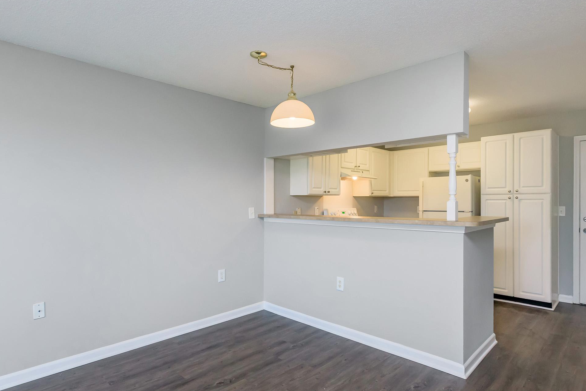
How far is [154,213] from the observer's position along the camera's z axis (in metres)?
3.22

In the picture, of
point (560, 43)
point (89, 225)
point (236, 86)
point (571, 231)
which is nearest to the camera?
point (560, 43)

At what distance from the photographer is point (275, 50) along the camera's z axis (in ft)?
8.50

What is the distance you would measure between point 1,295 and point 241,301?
2.04 meters

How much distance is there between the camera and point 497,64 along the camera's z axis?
2772 mm

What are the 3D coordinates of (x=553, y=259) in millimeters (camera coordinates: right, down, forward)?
(3066, 753, 3946)

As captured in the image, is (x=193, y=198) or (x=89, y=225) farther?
(x=193, y=198)

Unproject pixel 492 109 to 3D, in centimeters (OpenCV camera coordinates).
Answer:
(233, -99, 401)

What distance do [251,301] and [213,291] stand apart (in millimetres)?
529

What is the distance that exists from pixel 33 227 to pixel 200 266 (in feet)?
4.56

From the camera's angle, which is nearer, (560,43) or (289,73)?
(560,43)

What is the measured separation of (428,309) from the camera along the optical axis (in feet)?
8.60

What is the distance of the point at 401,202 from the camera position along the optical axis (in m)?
5.84

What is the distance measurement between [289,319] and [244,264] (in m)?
0.78

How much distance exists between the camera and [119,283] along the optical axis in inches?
118

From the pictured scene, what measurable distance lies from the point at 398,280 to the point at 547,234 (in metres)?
2.25

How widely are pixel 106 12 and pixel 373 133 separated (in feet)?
6.70

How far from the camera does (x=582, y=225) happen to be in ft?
13.1

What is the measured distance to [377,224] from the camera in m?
2.95

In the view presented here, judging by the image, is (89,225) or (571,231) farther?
(571,231)

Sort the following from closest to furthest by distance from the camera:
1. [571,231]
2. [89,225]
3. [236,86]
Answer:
[89,225]
[236,86]
[571,231]

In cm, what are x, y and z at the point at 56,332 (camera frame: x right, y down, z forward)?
(-175, 102, 267)

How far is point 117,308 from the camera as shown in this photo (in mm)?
2977
